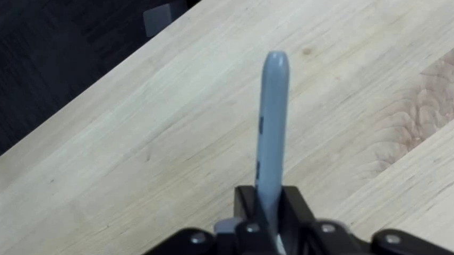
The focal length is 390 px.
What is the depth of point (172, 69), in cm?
31.2
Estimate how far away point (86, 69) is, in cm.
120.4
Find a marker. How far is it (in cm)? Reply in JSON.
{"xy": [273, 130], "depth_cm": 15.5}
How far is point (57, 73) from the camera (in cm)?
121.4
